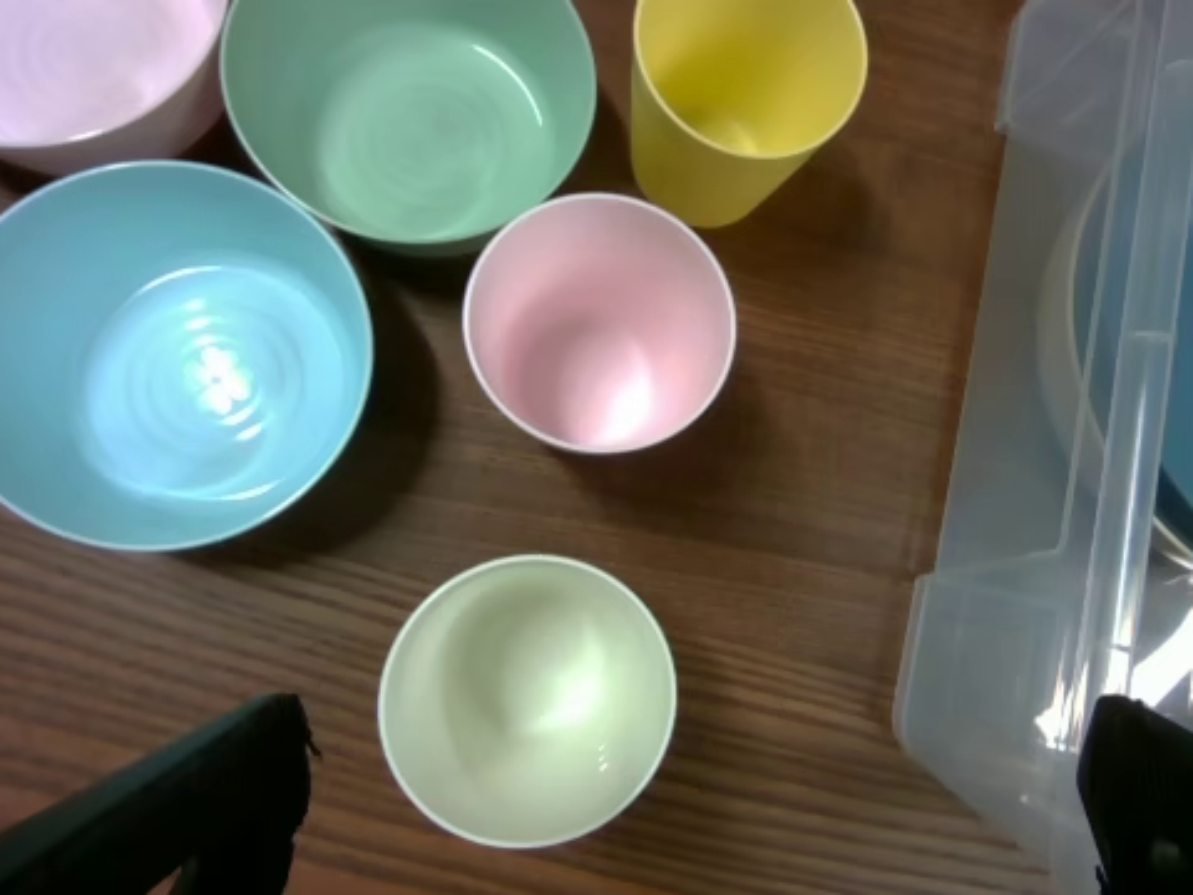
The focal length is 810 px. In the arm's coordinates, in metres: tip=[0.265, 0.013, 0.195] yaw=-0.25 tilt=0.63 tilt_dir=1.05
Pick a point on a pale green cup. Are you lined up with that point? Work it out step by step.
Pale green cup: pixel (525, 697)
Going straight down, the gripper lands at: (592, 627)
Error right in the picture ≈ -0.021 m
Error up in the picture ≈ -0.026 m
Picture right, in the arm's axes = (cos(yaw), sin(yaw)) = (cos(-0.25), sin(-0.25)) = (0.969, -0.247)
Picture up, in the arm's axes = (-sin(yaw), cos(yaw)) = (0.247, 0.969)
Move = error right · picture right + error up · picture up = -0.021 · (0.969, -0.247) + (-0.026) · (0.247, 0.969) = (-0.027, -0.020) m
Goal = tip + move = (0.265, 0.013) + (-0.027, -0.020) = (0.238, -0.007) m
Distance to move = √((-0.027)² + (-0.020)²) = 0.034 m
Lined up (within 0.02 m)? 0.034 ≥ 0.02, so no
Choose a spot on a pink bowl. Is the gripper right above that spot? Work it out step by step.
Pink bowl: pixel (53, 60)
Going straight down, the gripper lands at: (592, 627)
Error right in the picture ≈ -0.196 m
Error up in the picture ≈ 0.195 m
Picture right, in the arm's axes = (cos(yaw), sin(yaw)) = (cos(-0.25), sin(-0.25)) = (0.969, -0.247)
Picture up, in the arm's axes = (-sin(yaw), cos(yaw)) = (0.247, 0.969)
Move = error right · picture right + error up · picture up = -0.196 · (0.969, -0.247) + 0.195 · (0.247, 0.969) = (-0.142, 0.237) m
Goal = tip + move = (0.265, 0.013) + (-0.142, 0.237) = (0.123, 0.250) m
Distance to move = √((-0.142)² + 0.237²) = 0.276 m
Lined up (within 0.02 m)? 0.276 ≥ 0.02, so no
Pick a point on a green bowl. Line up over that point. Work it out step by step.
Green bowl: pixel (408, 113)
Going straight down, the gripper lands at: (592, 627)
Error right in the picture ≈ -0.076 m
Error up in the picture ≈ 0.191 m
Picture right, in the arm's axes = (cos(yaw), sin(yaw)) = (cos(-0.25), sin(-0.25)) = (0.969, -0.247)
Picture up, in the arm's axes = (-sin(yaw), cos(yaw)) = (0.247, 0.969)
Move = error right · picture right + error up · picture up = -0.076 · (0.969, -0.247) + 0.191 · (0.247, 0.969) = (-0.026, 0.204) m
Goal = tip + move = (0.265, 0.013) + (-0.026, 0.204) = (0.239, 0.217) m
Distance to move = √((-0.026)² + 0.204²) = 0.206 m
Lined up to begin with (within 0.02 m)? 0.206 ≥ 0.02, so no
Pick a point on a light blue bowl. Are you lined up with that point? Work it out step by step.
Light blue bowl: pixel (147, 349)
Going straight down, the gripper lands at: (592, 627)
Error right in the picture ≈ -0.154 m
Error up in the picture ≈ 0.092 m
Picture right, in the arm's axes = (cos(yaw), sin(yaw)) = (cos(-0.25), sin(-0.25)) = (0.969, -0.247)
Picture up, in the arm's axes = (-sin(yaw), cos(yaw)) = (0.247, 0.969)
Move = error right · picture right + error up · picture up = -0.154 · (0.969, -0.247) + 0.092 · (0.247, 0.969) = (-0.127, 0.127) m
Goal = tip + move = (0.265, 0.013) + (-0.127, 0.127) = (0.138, 0.140) m
Distance to move = √((-0.127)² + 0.127²) = 0.180 m
Lined up (within 0.02 m)? 0.180 ≥ 0.02, so no
